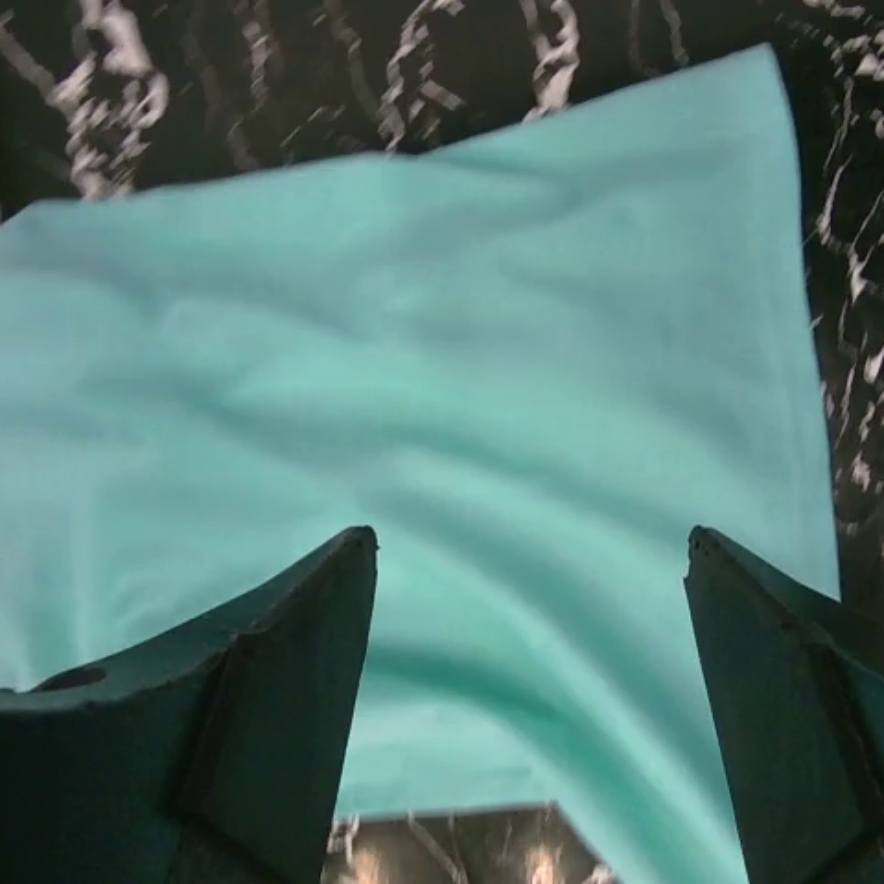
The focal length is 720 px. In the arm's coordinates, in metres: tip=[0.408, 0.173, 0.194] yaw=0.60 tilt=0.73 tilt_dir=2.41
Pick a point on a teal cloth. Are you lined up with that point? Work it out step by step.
Teal cloth: at (518, 350)
Where the gripper would land if lowered vertically: (614, 427)
Error right in the picture ≈ -0.042 m
Error up in the picture ≈ 0.034 m
Picture right, in the arm's axes = (cos(yaw), sin(yaw)) = (cos(0.60), sin(0.60)) = (0.825, 0.565)
Picture up, in the arm's axes = (-sin(yaw), cos(yaw)) = (-0.565, 0.825)
Move = error right × picture right + error up × picture up = -0.042 × (0.825, 0.565) + 0.034 × (-0.565, 0.825) = (-0.054, 0.004) m
Goal = tip + move = (0.408, 0.173) + (-0.054, 0.004) = (0.354, 0.177) m
Distance to move = √((-0.054)² + 0.004²) = 0.054 m
Lined up (within 0.02 m)? 0.054 ≥ 0.02, so no
